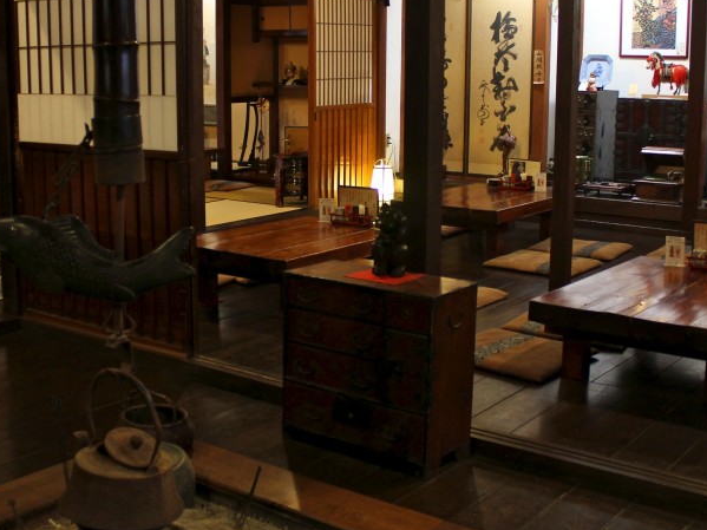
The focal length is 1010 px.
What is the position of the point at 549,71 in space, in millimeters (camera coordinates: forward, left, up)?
(10138, -1948, 1932)

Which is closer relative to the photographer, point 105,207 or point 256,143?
point 105,207

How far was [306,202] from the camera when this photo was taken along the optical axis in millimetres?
9972

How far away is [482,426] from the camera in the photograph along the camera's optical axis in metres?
4.57

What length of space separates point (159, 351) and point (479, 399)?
1817 millimetres

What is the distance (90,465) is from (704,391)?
337cm

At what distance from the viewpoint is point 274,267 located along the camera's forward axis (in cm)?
570

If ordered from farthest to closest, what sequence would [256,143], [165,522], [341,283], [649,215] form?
[256,143] → [649,215] → [341,283] → [165,522]

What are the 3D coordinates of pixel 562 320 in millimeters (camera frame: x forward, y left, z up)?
(4953, -1001, -264)

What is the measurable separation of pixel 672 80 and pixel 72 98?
6.53 m

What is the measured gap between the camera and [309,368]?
439 centimetres

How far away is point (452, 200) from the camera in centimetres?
799

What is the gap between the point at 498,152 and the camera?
33.9 ft

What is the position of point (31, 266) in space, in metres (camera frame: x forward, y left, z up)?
(2.96, 0.96, 0.00)

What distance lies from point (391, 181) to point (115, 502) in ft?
19.3

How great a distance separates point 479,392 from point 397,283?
1.18 meters

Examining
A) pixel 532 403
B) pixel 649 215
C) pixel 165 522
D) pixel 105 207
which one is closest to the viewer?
pixel 165 522

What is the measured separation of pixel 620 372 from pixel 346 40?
16.9 ft

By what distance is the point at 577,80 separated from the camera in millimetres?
6361

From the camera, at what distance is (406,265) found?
14.4 ft

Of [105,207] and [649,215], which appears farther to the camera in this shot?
[649,215]

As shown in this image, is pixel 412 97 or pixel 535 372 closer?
pixel 412 97

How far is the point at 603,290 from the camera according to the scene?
5.26 meters
